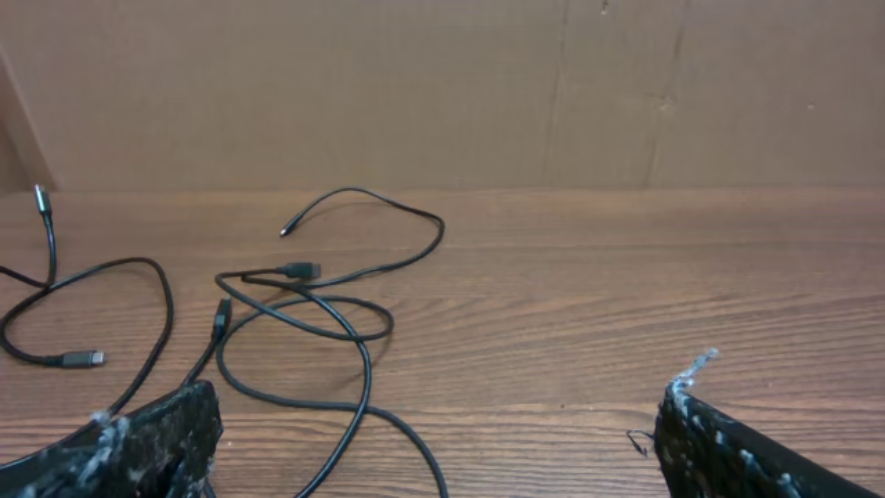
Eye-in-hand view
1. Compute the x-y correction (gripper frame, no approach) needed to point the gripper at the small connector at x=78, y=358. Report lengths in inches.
The in-plane displacement from the gripper axis to the small connector at x=78, y=358 amounts to 10.6in left and 5.6in down.
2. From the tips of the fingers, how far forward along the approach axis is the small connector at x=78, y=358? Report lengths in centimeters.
To be level with the small connector at x=78, y=358, the gripper must still advance 18.6cm.
